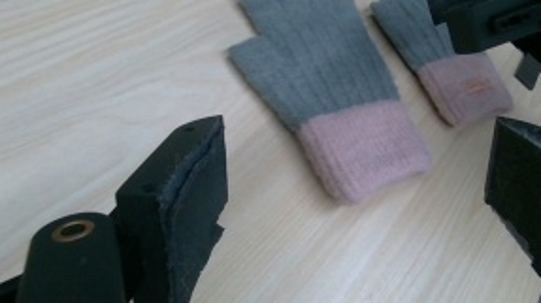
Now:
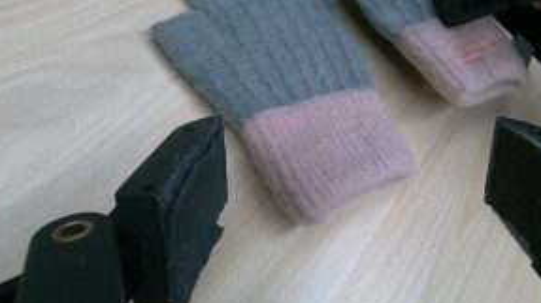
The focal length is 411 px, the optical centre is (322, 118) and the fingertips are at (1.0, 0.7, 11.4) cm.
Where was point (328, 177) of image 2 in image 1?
[365, 170]
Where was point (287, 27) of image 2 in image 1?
[331, 49]
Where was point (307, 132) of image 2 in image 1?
[348, 134]
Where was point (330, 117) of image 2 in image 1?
[366, 123]
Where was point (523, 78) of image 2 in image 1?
[510, 106]
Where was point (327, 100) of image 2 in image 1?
[363, 109]
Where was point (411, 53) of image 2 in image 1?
[428, 83]
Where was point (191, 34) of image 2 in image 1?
[258, 55]
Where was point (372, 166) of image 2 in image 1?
[398, 162]
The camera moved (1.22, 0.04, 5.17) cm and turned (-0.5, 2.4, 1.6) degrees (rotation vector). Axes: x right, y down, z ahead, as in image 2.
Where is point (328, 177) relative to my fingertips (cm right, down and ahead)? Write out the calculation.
In image 1: (365, 170)
Lens distortion: small
Corrected for the turn = (365, 170) rotated by (0.5, -2.4, -1.6) degrees = (349, 165)
Disparity in x = 349 − 328 = 21 px
Pixels from centre = 349 − 322 = 27 px
Depth = (focal length × move right − pixels from centre × move ahead) ÷ disparity = (411 × 1.22 − 27 × 5.17) ÷ 21 = (501.42 − 139.59) ÷ 21 = 361.83 ÷ 21 = 17.2 cm
Right of the camera = (x − centre x) × depth ÷ focal length = (328 − 322) × 17.2 ÷ 411 = 0.3 cm
Down from the camera = (y − centre y) × depth ÷ focal length = (177 − 118) × 17.2 ÷ 411 = 2.5 cm
From the fingertips = (right, down, depth) − fingertips = (0.3, 2.5, 17.2) − (1.0, 0.7, 11.4) = (-0.7, 1.8, 5.8) cm
Between the fingers? no
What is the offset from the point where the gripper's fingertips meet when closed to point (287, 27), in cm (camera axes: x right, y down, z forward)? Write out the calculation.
In image 1: (331, 49)
Lens distortion: small
Corrected for the turn = (331, 49) rotated by (0.5, -2.4, -1.6) degrees = (312, 45)
Disparity in x = 312 − 287 = 25 px
Pixels from centre = 312 − 322 = -10 px
Depth = (focal length × move right − pixels from centre × move ahead) ÷ disparity = (411 × 1.22 − (-10) × 5.17) ÷ 25 = (501.42 − (-51.7)) ÷ 25 = 553.12 ÷ 25 = 22.1 cm
Right of the camera = (x − centre x) × depth ÷ focal length = (287 − 322) × 22.1 ÷ 411 = -1.9 cm
Down from the camera = (y − centre y) × depth ÷ focal length = (27 − 118) × 22.1 ÷ 411 = -4.9 cm
From the fingertips = (right, down, depth) − fingertips = (-1.9, -4.9, 22.1) − (1.0, 0.7, 11.4) = (-2.9, -5.6, 10.7) cm
Between the fingers? no
